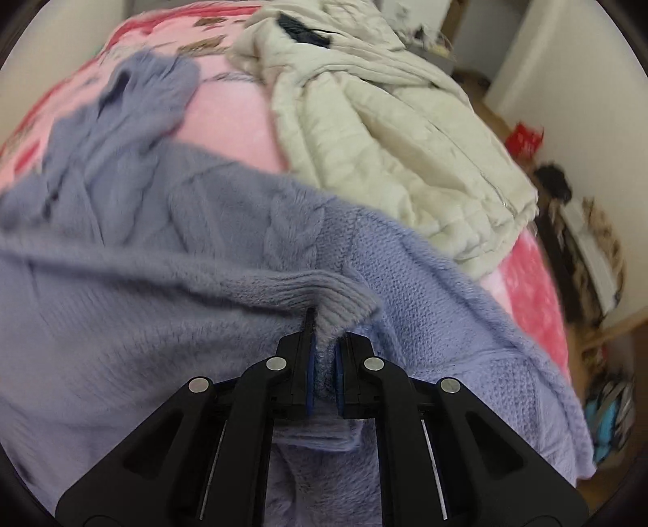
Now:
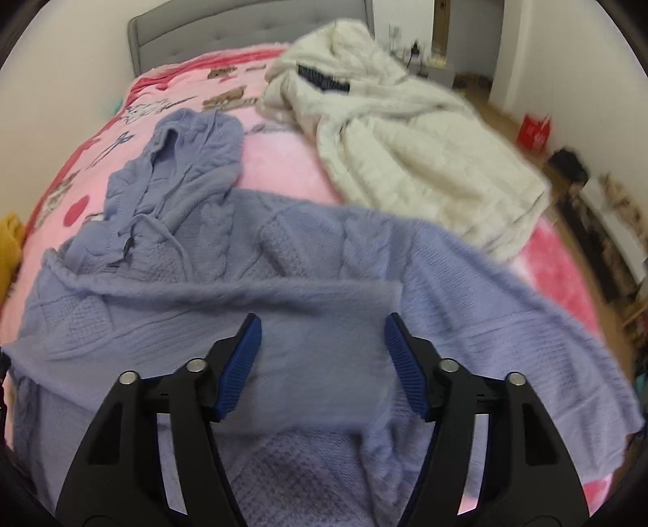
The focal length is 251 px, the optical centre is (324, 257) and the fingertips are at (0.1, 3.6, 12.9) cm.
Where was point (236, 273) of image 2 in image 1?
[140, 241]
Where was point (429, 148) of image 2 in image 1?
[409, 118]
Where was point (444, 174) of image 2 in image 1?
[422, 150]
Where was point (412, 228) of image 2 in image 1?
[355, 221]
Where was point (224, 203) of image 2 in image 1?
[147, 154]
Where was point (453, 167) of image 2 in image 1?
[436, 144]
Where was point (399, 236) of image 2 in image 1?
[334, 231]
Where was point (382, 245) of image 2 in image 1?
[310, 242]
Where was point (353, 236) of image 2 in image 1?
[278, 223]
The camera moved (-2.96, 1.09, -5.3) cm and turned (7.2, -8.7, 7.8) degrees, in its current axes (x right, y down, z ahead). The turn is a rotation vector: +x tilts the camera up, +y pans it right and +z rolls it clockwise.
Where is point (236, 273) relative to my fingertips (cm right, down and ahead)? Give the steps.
Same point in image 1: (140, 241)
Lens distortion: too large to triangulate
Depth ≈ 20.2 cm
Right of the camera ≈ -7.4 cm
Down from the camera ≈ 1.3 cm
From the fingertips = (right, down, depth) - fingertips = (-7.4, 1.3, 20.2) - (0.1, 3.6, 12.9) = (-7.5, -2.3, 7.3) cm
Between the fingers? no
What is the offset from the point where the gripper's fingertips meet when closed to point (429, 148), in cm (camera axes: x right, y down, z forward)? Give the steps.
Same point in image 1: (409, 118)
Lens distortion: too large to triangulate
Depth ≈ 24.9 cm
Right of the camera ≈ 12.1 cm
Down from the camera ≈ -12.5 cm
From the fingertips = (right, down, depth) - fingertips = (12.1, -12.5, 24.9) - (0.1, 3.6, 12.9) = (12.0, -16.1, 12.0) cm
Between the fingers? no
